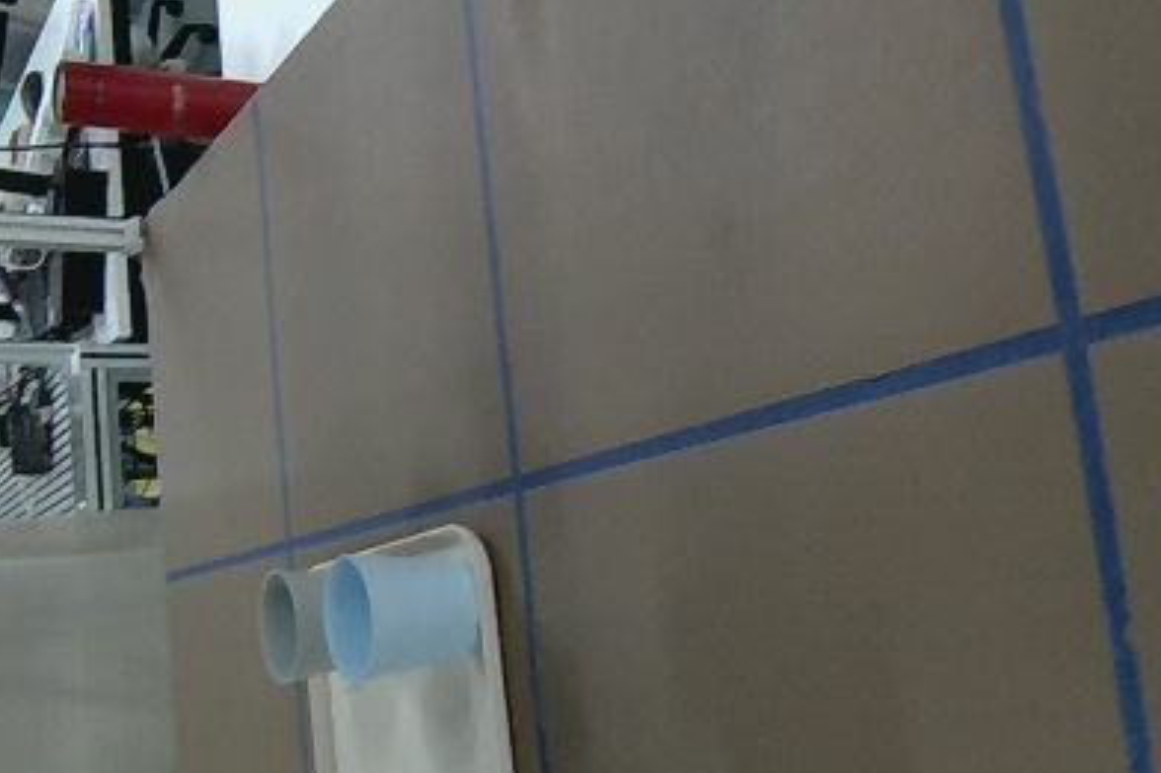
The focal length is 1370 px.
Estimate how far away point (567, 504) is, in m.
0.76
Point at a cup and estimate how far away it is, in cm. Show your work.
Pixel: (404, 608)
Edge pixels: (327, 616), (478, 616)
Span in the image = 478 - 327 = 151 px
Real span ≈ 9.6 cm
Distance from the camera = focal length × real span / span in the image = 1370 × 9.6 / 151 = 87.1 cm
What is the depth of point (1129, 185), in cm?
45.1
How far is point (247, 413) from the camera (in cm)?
123.9
